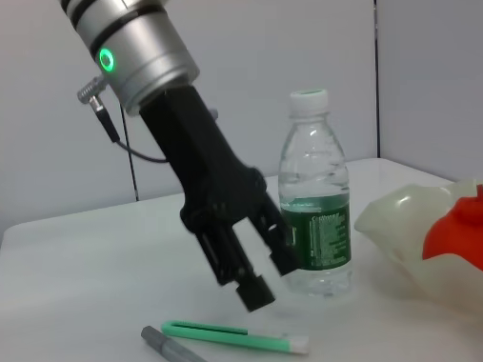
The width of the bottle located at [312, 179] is 2.2 in.
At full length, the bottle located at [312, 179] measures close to 7.0 in.
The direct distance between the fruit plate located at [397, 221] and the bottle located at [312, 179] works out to 5.5 in.
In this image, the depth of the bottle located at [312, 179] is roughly 18.9 in.
